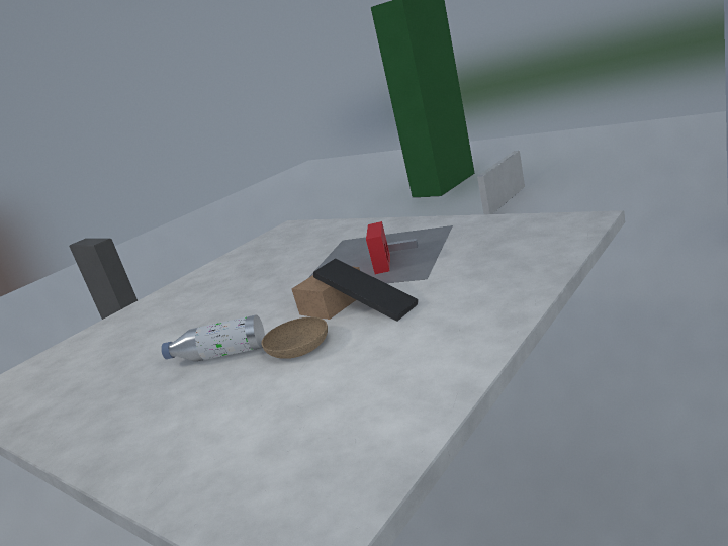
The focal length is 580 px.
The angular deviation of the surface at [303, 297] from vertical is 0°.
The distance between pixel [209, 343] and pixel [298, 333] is 154mm.
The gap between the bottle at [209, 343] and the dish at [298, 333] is 10mm.
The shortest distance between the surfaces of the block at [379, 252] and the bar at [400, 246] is 19mm.
